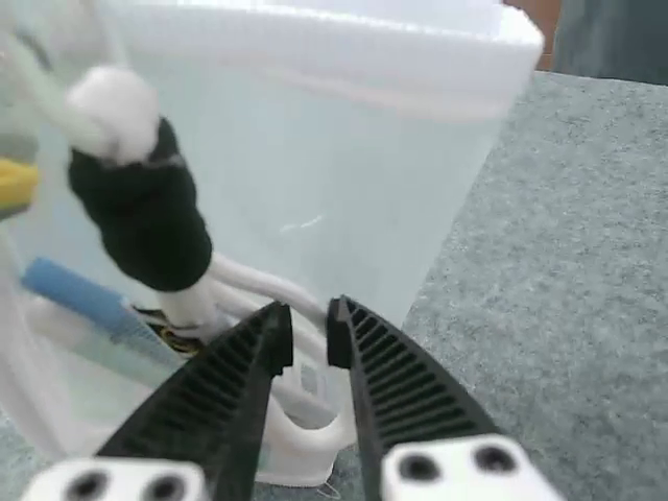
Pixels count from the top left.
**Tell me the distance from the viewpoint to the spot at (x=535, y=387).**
I'd estimate 24.3 centimeters.

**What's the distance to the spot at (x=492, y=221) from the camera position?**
The camera is 32.4 centimeters from the spot at (x=492, y=221).

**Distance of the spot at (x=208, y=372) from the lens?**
The depth is 9.8 centimeters.

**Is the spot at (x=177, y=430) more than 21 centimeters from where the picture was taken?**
No

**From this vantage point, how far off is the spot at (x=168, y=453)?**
It's about 7.9 centimeters away.

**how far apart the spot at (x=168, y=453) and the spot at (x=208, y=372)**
2.1 centimeters or so.

